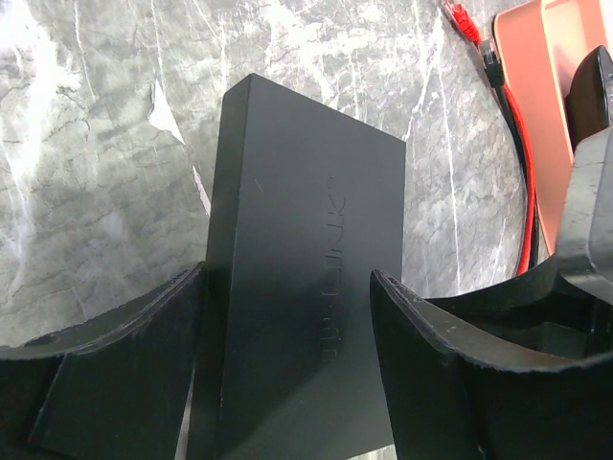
Sideways move to line up with the red plug, please. Report lengths in cm. Tell me briefly. Estimate: 12.9cm right.
How far are the tips of the gripper jaws from the black box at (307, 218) in cm? Tell me briefly. 2.5cm.
In the approach direction, what's the distance between the fingertips and the red plug in cm? Tell me briefly. Looks like 24.1cm.
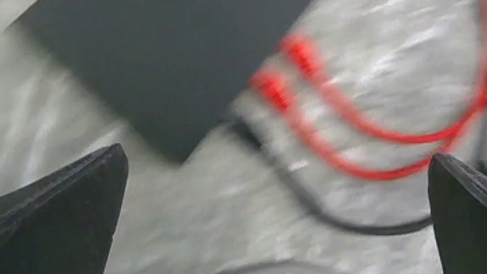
Sideways move to line up with the red plug at (268, 83), please. Report lengths in cm. Tell me briefly. Estimate: 1.1cm left.
In the approach direction, what's the distance between the fingertips and the red plug at (268, 83) in cm? Tell me briefly. Looks like 11.8cm.
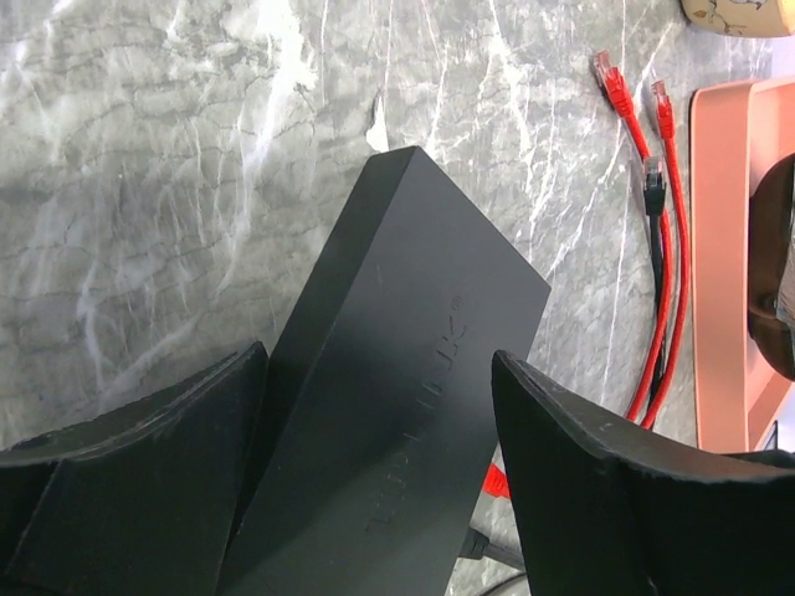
Sideways move to line up with the black box at (379, 412), please. Report lengths in cm. Tell me briefly. Estimate: 0.1cm right.
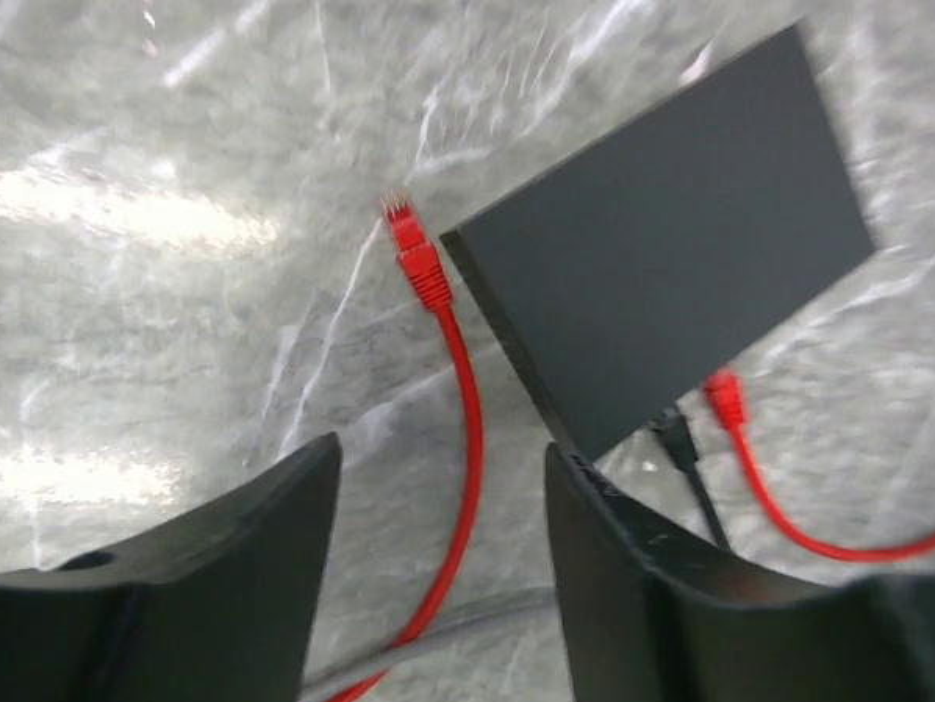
Sideways move to line up with the black connector at (671, 429), please. Report lengths in cm. Tell me briefly. Estimate: 8.9cm right.
